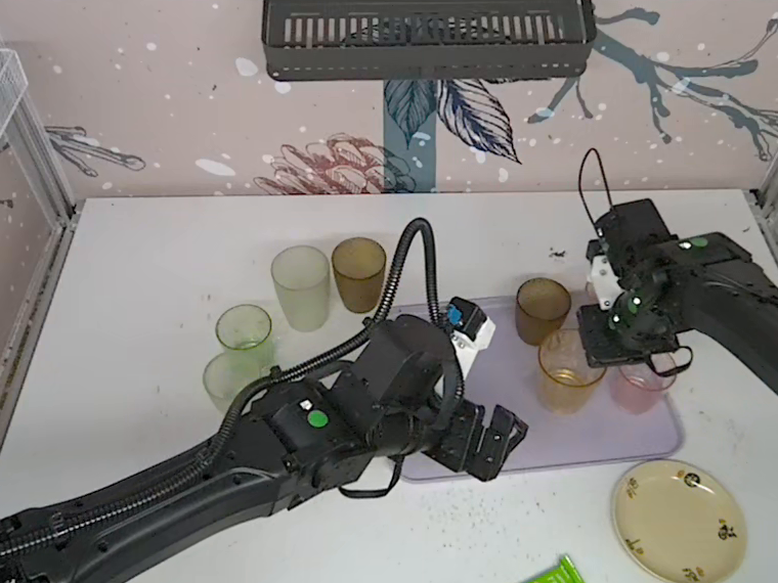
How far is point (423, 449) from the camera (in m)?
0.655
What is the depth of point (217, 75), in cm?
109.5
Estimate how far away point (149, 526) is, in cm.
46.5
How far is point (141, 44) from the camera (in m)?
1.058
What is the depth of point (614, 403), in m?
0.984
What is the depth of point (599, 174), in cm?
76.1
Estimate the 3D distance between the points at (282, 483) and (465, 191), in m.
0.824
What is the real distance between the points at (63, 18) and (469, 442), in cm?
78.3
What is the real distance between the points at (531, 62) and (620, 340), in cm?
35.5
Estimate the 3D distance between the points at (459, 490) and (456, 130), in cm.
55.8
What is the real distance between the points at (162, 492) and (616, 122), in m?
0.938
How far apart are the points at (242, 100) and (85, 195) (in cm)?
34.0
